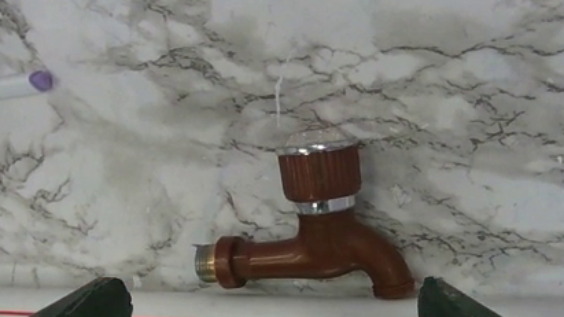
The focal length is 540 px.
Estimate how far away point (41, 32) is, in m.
0.33
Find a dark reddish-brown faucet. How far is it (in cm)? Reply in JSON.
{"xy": [334, 246], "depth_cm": 25.7}
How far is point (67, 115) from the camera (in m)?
0.32
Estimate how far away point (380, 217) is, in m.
0.27
